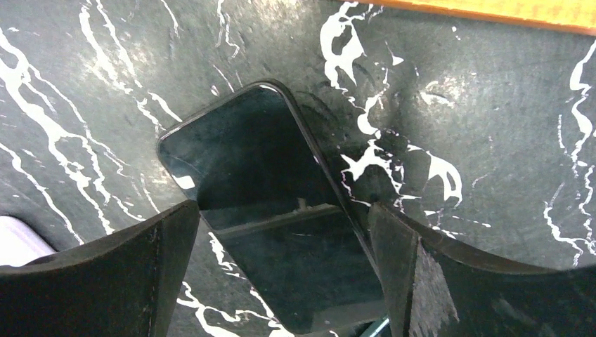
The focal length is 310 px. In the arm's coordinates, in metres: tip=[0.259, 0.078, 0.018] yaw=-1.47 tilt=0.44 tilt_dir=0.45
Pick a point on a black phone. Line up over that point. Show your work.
Black phone: pixel (267, 203)
Spot straight below the gripper: (283, 204)
Error right in the image ≈ -0.008 m
Error up in the image ≈ 0.001 m
Image right, in the arm's axes = (cos(yaw), sin(yaw)) = (cos(-1.47), sin(-1.47)) = (0.101, -0.995)
Image up, in the arm's axes = (-sin(yaw), cos(yaw)) = (0.995, 0.101)
Move = error right * image right + error up * image up = -0.008 * (0.101, -0.995) + 0.001 * (0.995, 0.101) = (0.000, 0.008) m
Goal = tip + move = (0.259, 0.078) + (0.000, 0.008) = (0.259, 0.086) m
Distance to move = sqrt(0.000^2 + 0.008^2) = 0.008 m
Already lined up (within 0.02 m)? 0.008 < 0.02, so yes
